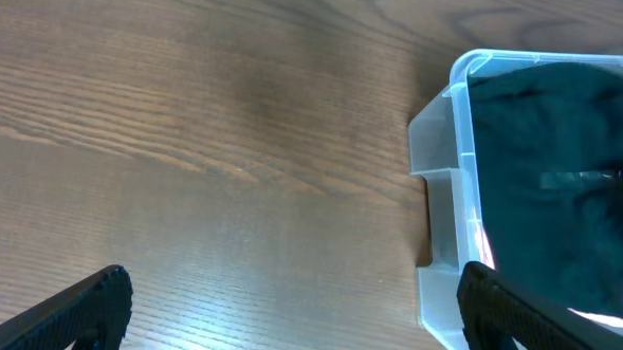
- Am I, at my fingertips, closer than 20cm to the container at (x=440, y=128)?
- No
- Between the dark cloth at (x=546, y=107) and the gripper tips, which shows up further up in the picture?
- In the picture, the dark cloth at (x=546, y=107) appears further up.
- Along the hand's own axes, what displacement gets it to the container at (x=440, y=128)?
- Move the gripper 14.3cm right, 4.1cm down and 23.0cm forward.
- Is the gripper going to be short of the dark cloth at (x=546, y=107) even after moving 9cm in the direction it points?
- Yes
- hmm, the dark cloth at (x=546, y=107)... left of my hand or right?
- Right for the dark cloth at (x=546, y=107).
